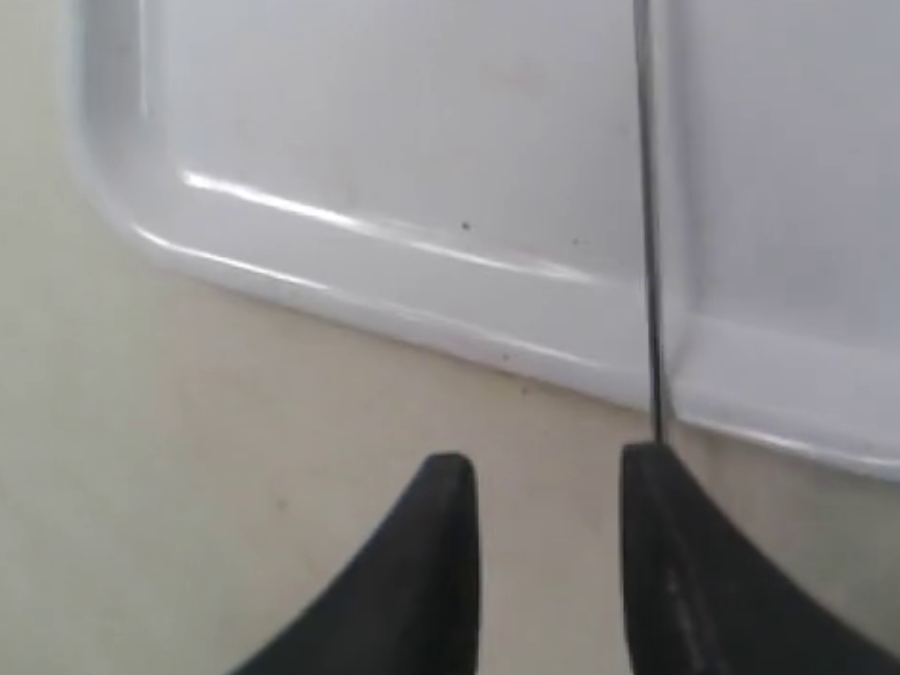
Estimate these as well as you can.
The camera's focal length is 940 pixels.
My fingers need to get to the tray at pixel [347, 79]. Left or right, up or down, forward or back, by how much each? Use a full sentence.

Measured from the fingertips in the gripper frame, the tray lies 1.4 in left, 1.8 in up and 3.0 in forward.

